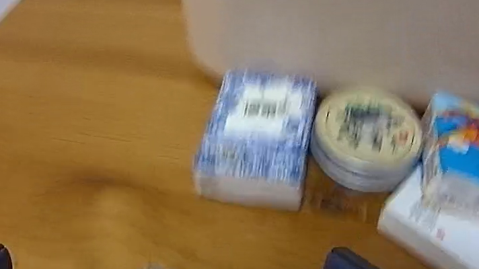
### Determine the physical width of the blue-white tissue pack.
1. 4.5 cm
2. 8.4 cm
1

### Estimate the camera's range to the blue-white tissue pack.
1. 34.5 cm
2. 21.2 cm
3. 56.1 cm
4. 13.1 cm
2

